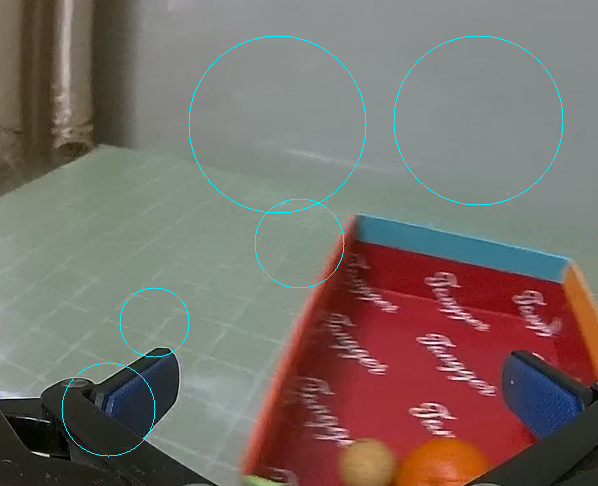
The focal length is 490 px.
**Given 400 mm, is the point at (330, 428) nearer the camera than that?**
yes

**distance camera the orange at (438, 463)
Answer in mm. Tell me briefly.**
Roughly 185 mm.

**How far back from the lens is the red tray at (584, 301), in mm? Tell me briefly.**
It's 284 mm away.

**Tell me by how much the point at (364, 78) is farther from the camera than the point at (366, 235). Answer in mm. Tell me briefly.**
Depth difference is 175 mm.

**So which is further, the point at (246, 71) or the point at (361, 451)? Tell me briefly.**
I think the point at (246, 71).

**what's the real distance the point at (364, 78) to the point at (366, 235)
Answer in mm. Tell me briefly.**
They're about 253 mm apart.

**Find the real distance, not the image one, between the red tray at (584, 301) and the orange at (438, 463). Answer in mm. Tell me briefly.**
Approximately 172 mm.

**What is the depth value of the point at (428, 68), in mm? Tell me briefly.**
I'd estimate 506 mm.

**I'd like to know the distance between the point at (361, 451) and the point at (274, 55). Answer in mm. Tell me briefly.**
About 481 mm.

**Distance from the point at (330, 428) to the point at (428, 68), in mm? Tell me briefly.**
Around 408 mm, point to point.

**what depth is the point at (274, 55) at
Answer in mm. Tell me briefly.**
Roughly 563 mm.

